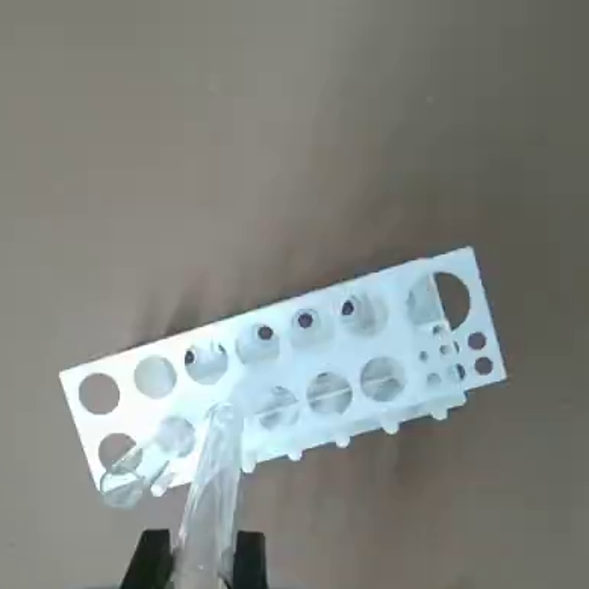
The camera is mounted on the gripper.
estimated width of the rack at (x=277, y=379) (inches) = 3
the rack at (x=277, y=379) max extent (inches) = 9
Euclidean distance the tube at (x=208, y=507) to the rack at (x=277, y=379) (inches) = 6
